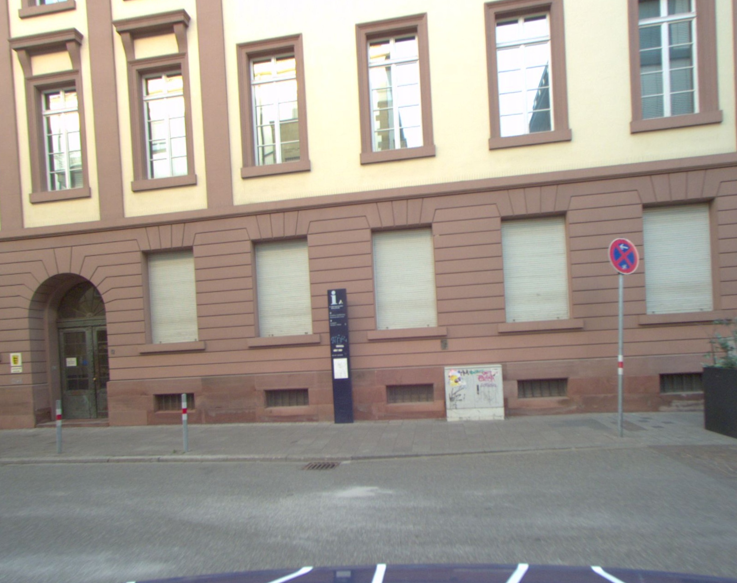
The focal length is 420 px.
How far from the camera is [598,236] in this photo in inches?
327

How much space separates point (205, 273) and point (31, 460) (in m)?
4.83

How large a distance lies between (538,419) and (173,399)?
7977mm

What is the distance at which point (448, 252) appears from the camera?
8759mm

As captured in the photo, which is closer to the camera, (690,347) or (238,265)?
(690,347)

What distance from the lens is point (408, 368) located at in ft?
28.3

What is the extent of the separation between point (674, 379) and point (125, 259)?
11977 mm

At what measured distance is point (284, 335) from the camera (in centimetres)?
943

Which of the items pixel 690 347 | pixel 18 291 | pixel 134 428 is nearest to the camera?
pixel 690 347

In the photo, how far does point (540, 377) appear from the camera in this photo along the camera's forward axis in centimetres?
815

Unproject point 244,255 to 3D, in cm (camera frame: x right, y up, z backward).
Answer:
(-271, 75, -955)

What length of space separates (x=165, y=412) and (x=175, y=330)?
1913mm

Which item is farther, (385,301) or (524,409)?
(385,301)

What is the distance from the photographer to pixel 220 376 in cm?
937

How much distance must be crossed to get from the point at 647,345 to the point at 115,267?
1162 cm

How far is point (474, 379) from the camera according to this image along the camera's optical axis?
26.4ft

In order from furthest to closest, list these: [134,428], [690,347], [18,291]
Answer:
[18,291] → [134,428] → [690,347]

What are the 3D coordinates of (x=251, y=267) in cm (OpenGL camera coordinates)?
(-258, 50, -957)

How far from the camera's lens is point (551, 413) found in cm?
801

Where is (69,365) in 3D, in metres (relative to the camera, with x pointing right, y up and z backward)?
(-7.66, -1.92, -10.86)

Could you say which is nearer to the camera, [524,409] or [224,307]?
[524,409]

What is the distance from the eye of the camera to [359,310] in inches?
354

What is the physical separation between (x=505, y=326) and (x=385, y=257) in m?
2.93
